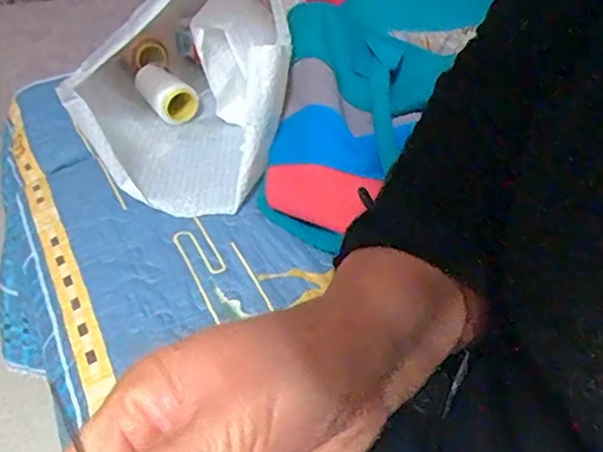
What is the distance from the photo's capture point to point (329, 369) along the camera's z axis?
19.4cm

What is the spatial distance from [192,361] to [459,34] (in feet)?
1.995

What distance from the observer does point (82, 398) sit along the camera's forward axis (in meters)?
0.494

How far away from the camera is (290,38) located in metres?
0.651

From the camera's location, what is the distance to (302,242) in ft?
2.017

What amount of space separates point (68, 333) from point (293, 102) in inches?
12.95

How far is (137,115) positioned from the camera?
0.766 meters

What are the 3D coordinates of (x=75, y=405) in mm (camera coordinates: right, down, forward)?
(-188, 150, 494)

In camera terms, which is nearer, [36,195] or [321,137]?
[321,137]

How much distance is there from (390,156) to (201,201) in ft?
0.696

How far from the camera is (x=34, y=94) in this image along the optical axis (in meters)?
0.874

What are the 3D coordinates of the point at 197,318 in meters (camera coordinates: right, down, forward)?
(-0.095, 0.085, 0.542)

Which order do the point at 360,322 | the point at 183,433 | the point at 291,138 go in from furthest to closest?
the point at 291,138 → the point at 360,322 → the point at 183,433

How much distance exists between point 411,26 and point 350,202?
0.240 m

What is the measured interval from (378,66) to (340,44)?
49 millimetres

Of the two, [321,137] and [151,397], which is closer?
[151,397]

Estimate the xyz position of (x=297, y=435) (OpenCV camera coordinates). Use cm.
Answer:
(-0.1, 6.5, 18.5)

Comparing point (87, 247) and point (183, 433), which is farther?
point (87, 247)

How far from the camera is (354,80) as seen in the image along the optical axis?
2.167 ft

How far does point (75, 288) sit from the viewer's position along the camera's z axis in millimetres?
559

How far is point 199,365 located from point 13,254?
556mm

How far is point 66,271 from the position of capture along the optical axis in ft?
1.903

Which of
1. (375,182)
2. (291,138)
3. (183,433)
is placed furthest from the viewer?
(291,138)
